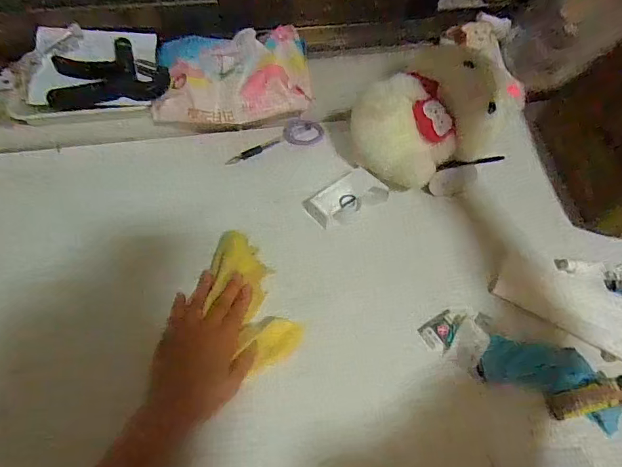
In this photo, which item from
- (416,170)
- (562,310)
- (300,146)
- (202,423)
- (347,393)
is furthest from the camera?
(300,146)

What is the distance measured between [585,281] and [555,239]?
6.2 centimetres

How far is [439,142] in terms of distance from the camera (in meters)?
0.514

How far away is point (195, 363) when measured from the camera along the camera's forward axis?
1.329 feet

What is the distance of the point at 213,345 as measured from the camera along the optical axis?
0.418 metres

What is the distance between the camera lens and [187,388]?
39.0cm

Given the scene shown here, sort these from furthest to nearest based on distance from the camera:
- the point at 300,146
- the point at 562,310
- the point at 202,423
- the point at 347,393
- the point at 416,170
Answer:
the point at 300,146 > the point at 416,170 > the point at 562,310 > the point at 347,393 > the point at 202,423

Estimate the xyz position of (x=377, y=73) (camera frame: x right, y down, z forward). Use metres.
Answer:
(0.100, -0.240, 0.633)

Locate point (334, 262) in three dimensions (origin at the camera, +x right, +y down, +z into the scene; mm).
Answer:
(28, 35, 500)

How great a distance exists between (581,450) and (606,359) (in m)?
0.104

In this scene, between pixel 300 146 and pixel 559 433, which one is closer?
pixel 559 433

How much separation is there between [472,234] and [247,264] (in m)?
0.277

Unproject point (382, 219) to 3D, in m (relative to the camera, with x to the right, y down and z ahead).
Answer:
(0.089, -0.018, 0.524)

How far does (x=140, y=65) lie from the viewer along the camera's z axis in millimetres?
554

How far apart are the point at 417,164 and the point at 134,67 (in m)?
0.390

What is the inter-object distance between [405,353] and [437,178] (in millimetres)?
233

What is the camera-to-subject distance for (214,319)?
0.437m

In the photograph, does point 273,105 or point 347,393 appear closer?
point 347,393

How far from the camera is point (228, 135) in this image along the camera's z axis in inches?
22.57

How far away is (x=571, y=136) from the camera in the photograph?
0.555 m

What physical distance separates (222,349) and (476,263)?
0.308 metres

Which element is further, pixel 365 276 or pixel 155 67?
pixel 155 67

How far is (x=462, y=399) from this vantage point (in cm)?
41.3
